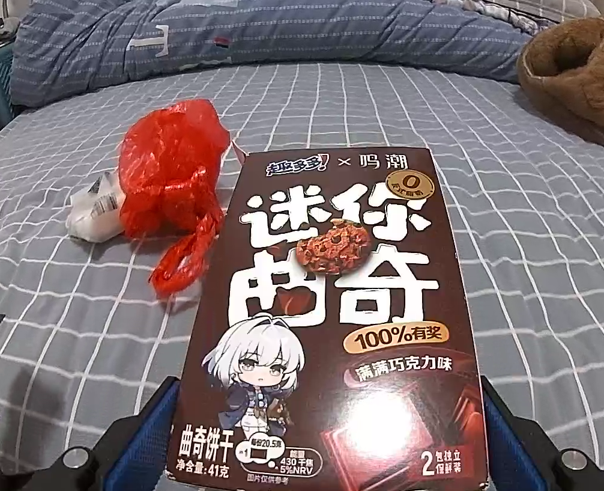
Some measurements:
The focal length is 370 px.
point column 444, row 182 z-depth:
0.370 m
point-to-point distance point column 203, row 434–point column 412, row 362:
0.063 m
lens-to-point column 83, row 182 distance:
0.426 m
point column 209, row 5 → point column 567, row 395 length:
0.998 m
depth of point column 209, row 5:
0.766 m
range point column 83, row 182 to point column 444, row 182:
0.443 m
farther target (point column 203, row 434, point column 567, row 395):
point column 567, row 395
